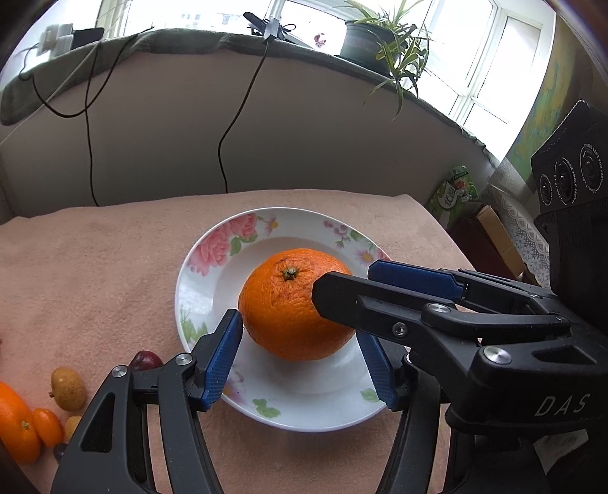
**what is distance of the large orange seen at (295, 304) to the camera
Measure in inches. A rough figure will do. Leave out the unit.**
4

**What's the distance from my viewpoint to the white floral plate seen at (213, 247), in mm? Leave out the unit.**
165

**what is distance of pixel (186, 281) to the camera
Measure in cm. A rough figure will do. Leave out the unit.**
14

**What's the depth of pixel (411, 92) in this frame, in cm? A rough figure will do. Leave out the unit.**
38

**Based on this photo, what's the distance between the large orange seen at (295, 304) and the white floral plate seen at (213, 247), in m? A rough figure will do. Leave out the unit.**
0.09

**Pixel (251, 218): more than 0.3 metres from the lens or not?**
no

